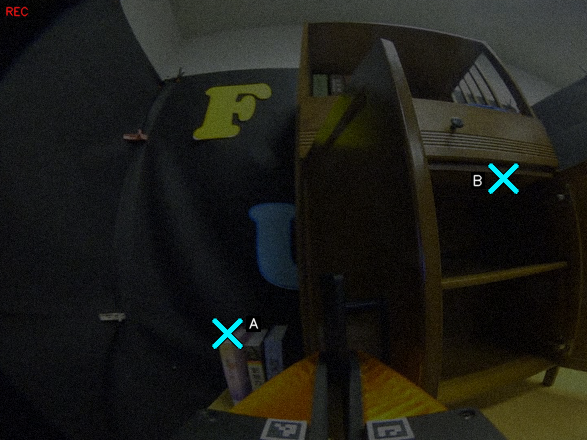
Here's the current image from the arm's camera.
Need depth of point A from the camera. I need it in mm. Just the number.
788
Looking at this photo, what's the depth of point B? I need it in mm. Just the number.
406
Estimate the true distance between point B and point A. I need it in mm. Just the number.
945
